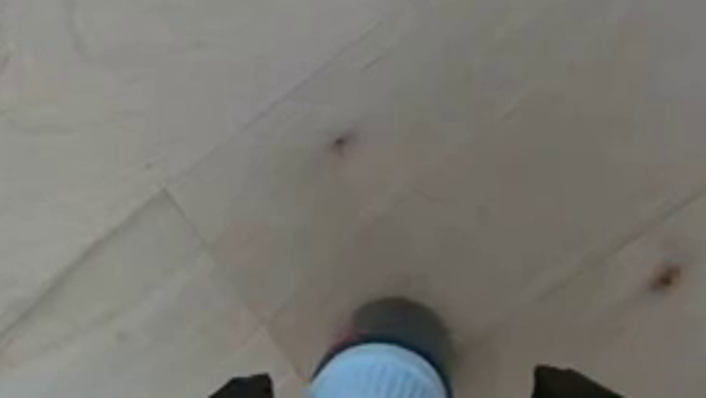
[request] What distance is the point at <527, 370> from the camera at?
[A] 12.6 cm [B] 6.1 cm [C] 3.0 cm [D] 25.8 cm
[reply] [A] 12.6 cm
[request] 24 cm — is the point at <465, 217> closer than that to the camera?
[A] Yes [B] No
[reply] [A] Yes
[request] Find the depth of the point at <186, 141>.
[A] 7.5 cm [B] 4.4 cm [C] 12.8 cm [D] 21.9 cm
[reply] [C] 12.8 cm
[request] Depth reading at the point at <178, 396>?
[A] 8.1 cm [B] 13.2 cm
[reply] [B] 13.2 cm
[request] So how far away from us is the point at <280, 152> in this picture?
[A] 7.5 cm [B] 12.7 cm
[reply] [B] 12.7 cm
